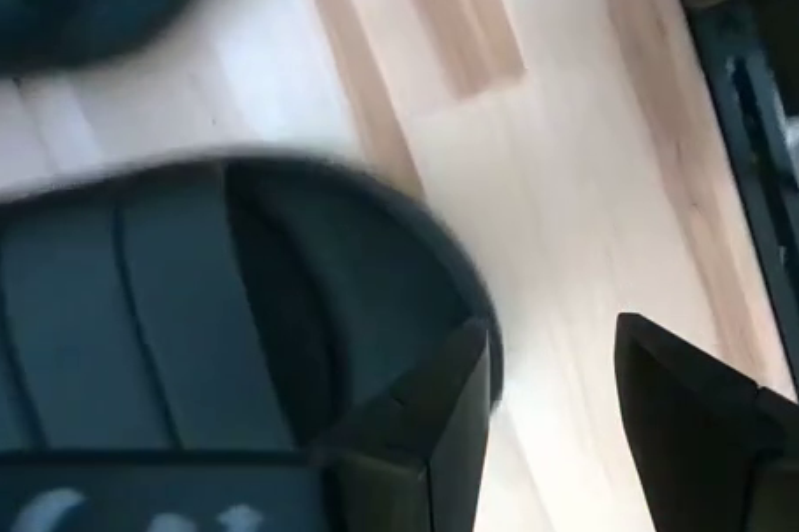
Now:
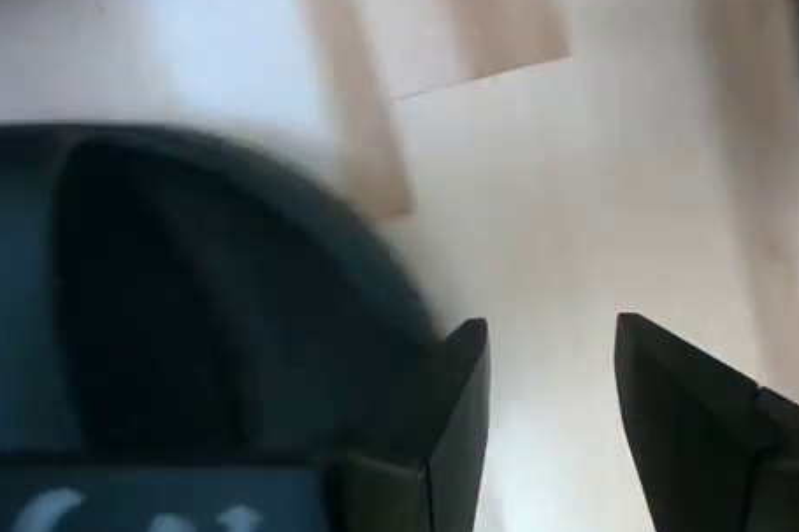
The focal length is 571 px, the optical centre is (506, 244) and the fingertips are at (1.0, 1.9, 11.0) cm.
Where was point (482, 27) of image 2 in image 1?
[461, 63]
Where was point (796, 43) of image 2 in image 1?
[688, 50]
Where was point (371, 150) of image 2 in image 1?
[396, 158]
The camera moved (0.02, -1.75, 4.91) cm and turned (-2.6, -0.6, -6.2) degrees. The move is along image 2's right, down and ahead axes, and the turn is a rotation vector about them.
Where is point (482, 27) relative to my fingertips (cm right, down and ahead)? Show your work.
In image 1: (461, 63)
Lens distortion: small
Corrected for the turn = (461, 63) rotated by (2.6, 0.6, 6.2) degrees = (488, 31)
Disparity in x = 488 - 482 = 6 px, too small to triangulate
Depth by eye ≈ 12.9 cm
Right of the camera = (x - centre x) × depth / focal length = (482 - 506) × 12.9 / 571 = -0.5 cm
Down from the camera = (y - centre y) × depth / focal length = (27 - 244) × 12.9 / 571 = -4.9 cm
Offset = (right, down, depth) - fingertips = (-0.5, -4.9, 12.9) - (1.0, 1.9, 11.0) = (-1.5, -6.8, 1.9) cm
Between the fingers? no
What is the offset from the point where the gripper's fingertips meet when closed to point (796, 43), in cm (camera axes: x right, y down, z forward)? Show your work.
In image 1: (688, 50)
Lens distortion: small
Corrected for the turn = (688, 50) rotated by (2.6, 0.6, 6.2) degrees = (719, 42)
Disparity in x = 719 - 796 = -77 px
Pixels from centre = 719 - 506 = 213 px
Depth = (focal length × move right - pixels from centre × move ahead) / disparity = (571 × 0.02 - 213 × 4.91) / (-77) = (11.42 - 1045.83) / (-77) = -1034.41 / (-77) = 13.4 cm
Right of the camera = (x - centre x) × depth / focal length = (796 - 506) × 13.4 / 571 = 6.8 cm
Down from the camera = (y - centre y) × depth / focal length = (43 - 244) × 13.4 / 571 = -4.7 cm
Offset = (right, down, depth) - fingertips = (6.8, -4.7, 13.4) - (1.0, 1.9, 11.0) = (5.8, -6.6, 2.4) cm
Between the fingers? no
